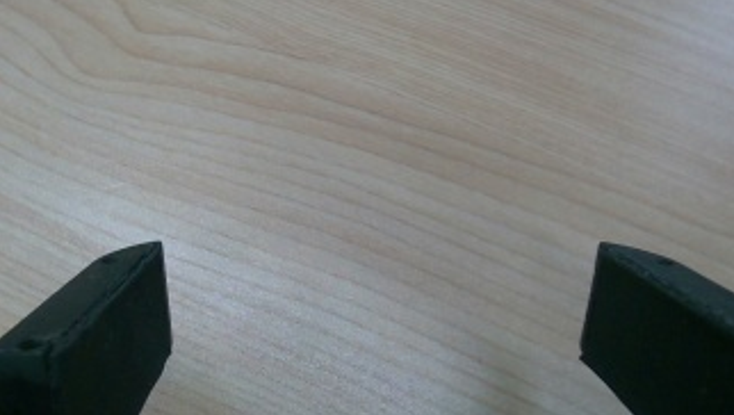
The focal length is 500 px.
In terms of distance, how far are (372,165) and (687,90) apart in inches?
4.46

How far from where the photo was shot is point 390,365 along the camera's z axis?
119 mm

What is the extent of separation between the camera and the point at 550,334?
12.8cm

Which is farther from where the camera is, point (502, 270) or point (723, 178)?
point (723, 178)

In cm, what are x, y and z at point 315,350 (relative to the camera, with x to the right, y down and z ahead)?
(-1.3, 3.5, 12.0)

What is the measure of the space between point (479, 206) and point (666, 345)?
7.3 cm

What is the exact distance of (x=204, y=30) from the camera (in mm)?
172

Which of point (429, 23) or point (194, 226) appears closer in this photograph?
point (194, 226)

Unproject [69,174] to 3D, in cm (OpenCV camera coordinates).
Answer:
(-8.6, -1.0, 13.8)

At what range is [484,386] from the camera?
119 millimetres

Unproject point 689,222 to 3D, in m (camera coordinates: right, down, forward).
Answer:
(0.093, 0.005, 0.149)

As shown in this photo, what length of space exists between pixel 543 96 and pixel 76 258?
15.0cm

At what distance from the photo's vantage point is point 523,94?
0.555ft

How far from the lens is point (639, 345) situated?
0.08 m

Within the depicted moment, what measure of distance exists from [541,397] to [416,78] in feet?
0.34

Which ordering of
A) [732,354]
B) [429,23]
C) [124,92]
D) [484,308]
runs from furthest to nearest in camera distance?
[429,23] → [124,92] → [484,308] → [732,354]

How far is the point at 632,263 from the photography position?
3.34 inches

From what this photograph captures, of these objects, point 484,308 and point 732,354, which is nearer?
point 732,354

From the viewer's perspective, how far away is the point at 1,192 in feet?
0.44

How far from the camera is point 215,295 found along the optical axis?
12.4cm

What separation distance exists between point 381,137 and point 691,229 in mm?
93

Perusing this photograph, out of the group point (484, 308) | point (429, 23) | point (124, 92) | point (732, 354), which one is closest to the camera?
point (732, 354)

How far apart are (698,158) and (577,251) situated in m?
0.06
